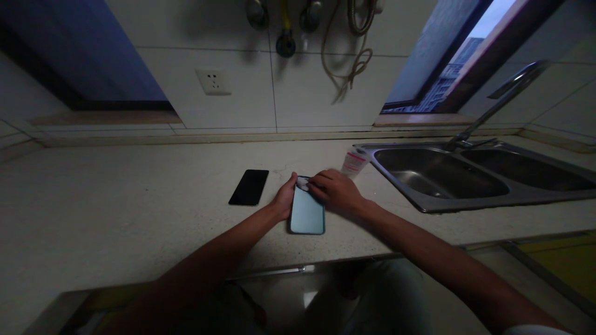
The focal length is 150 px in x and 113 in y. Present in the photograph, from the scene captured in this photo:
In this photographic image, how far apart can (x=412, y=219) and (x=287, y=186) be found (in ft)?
1.010

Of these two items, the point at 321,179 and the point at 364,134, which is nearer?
the point at 321,179

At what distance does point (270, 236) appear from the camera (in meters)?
0.298

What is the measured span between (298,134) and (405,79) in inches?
29.61

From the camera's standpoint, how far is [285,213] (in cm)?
30.1

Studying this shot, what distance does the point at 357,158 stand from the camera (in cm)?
36.9

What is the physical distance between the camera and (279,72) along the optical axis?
478 millimetres

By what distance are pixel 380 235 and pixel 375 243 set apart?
2.5cm

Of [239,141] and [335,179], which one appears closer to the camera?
[335,179]

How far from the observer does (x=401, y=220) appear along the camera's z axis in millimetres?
277

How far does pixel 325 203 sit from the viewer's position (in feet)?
1.084

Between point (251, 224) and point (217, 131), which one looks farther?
point (217, 131)

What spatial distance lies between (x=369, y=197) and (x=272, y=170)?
309mm

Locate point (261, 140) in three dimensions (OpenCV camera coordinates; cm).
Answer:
(-15.7, -17.0, 67.0)

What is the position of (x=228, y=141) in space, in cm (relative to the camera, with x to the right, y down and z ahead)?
(-30.2, -16.3, 65.6)

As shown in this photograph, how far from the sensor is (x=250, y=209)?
349mm

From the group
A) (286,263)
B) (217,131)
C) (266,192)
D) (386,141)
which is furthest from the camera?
(386,141)

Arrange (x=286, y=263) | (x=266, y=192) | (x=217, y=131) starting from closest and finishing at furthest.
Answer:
(x=286, y=263) < (x=266, y=192) < (x=217, y=131)

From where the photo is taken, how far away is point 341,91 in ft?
1.746

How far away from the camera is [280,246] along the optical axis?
0.918ft

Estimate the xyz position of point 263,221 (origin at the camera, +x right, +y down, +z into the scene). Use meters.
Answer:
(-0.060, 0.136, 0.275)

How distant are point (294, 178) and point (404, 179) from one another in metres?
0.683

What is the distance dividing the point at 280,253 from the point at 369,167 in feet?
1.390
